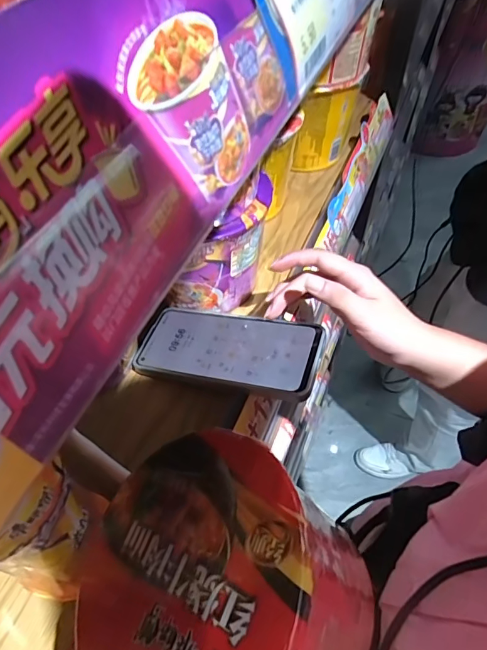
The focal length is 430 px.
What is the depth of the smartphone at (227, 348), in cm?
37.5
